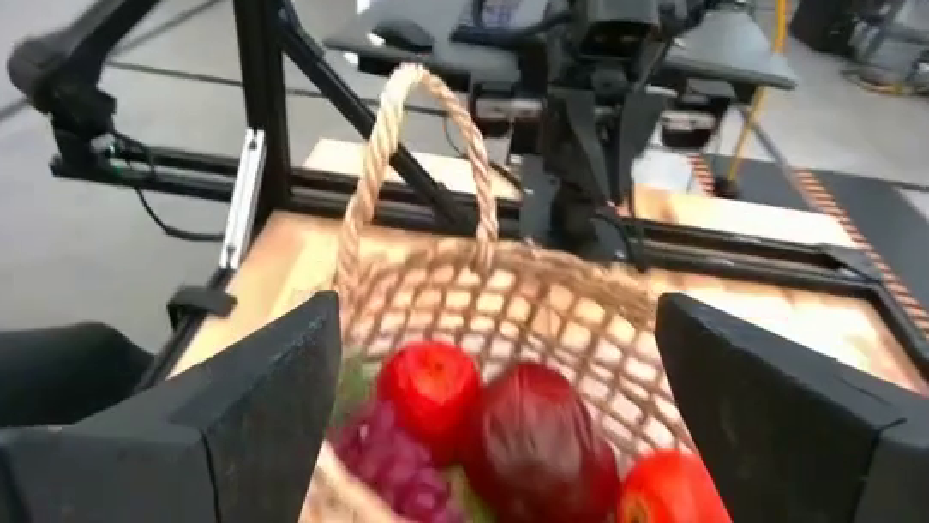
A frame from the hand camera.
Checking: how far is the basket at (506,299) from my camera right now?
397 mm
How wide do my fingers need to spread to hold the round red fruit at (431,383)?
61 mm
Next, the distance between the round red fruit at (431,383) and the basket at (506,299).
85 mm
